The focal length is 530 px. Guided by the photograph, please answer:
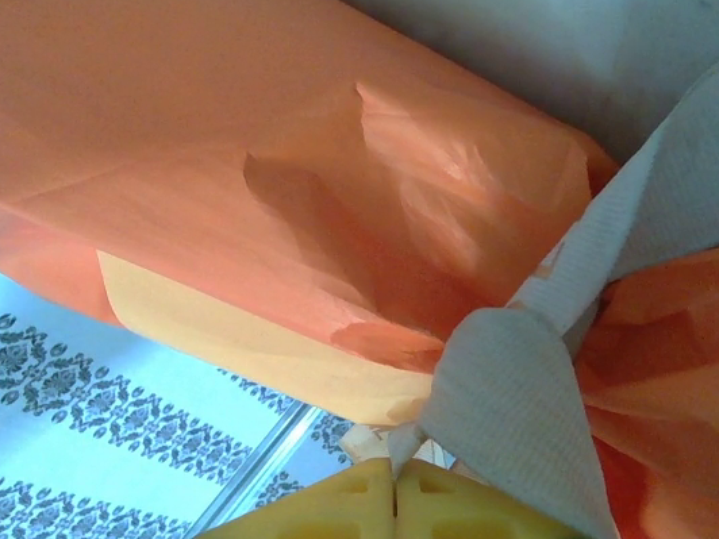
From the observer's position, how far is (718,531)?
0.236ft

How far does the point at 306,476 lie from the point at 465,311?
2.626 feet

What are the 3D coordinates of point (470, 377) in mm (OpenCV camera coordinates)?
(17, 16, 79)

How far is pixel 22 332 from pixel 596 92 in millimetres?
507

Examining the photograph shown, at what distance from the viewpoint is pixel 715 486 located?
6.9cm

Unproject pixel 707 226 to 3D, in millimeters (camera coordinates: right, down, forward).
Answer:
(50, -6, 73)

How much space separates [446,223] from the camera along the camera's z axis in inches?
3.72

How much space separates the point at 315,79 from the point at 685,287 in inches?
2.74

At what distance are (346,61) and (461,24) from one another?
0.030 metres

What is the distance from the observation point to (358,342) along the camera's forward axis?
10.0cm

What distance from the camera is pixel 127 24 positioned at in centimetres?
11.4

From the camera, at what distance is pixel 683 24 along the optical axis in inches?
3.08

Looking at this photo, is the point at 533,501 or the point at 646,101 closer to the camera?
the point at 533,501

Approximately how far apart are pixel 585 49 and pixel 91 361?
0.554m

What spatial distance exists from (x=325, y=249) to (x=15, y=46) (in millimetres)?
86

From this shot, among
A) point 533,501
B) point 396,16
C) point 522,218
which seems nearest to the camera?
point 533,501

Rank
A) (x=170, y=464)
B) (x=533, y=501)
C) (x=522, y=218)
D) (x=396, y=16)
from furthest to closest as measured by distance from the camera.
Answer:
(x=170, y=464) → (x=396, y=16) → (x=522, y=218) → (x=533, y=501)

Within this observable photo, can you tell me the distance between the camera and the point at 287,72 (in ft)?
0.320

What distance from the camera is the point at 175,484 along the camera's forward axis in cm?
72.7

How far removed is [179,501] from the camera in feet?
2.466

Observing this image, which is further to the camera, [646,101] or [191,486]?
[191,486]

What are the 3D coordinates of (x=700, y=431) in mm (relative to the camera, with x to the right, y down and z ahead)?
(48, 23, 71)

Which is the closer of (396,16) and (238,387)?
(396,16)
